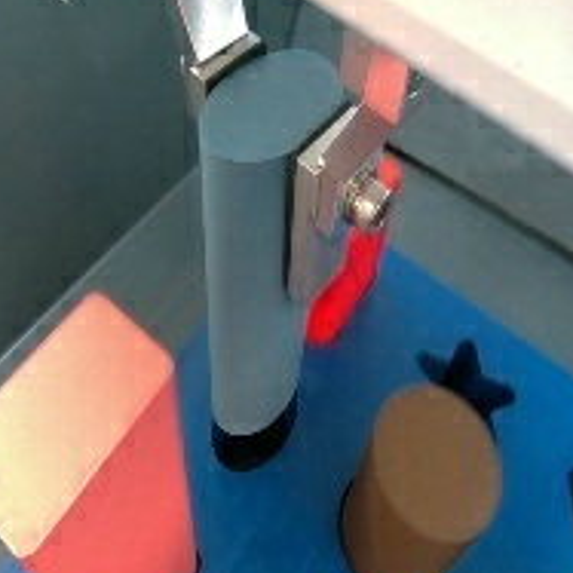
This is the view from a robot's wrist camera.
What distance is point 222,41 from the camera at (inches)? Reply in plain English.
From the viewpoint of this photo, point 222,41 is 5 in away.

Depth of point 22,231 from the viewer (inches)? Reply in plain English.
Point 22,231 is at a depth of 10 in.

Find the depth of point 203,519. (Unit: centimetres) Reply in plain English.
Relative to the camera, point 203,519 sits at a depth of 18 cm.

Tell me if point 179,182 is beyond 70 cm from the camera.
No

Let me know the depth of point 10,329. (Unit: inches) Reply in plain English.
From the lens, point 10,329 is about 10 in away.

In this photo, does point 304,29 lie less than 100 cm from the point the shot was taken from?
Yes

